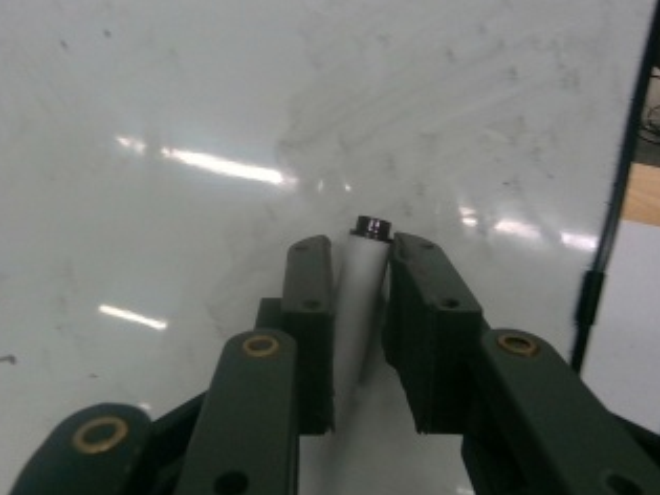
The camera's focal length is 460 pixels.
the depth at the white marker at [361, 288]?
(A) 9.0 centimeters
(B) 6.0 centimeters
A
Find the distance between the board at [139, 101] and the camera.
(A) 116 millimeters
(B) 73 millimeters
A
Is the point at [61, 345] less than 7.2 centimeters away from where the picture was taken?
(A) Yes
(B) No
B
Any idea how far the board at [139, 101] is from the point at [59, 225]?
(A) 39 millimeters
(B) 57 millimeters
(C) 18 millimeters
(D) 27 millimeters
A
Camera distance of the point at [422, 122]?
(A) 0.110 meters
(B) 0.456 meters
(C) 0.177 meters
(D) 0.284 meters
A
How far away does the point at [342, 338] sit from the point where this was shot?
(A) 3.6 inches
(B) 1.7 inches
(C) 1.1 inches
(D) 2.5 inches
A
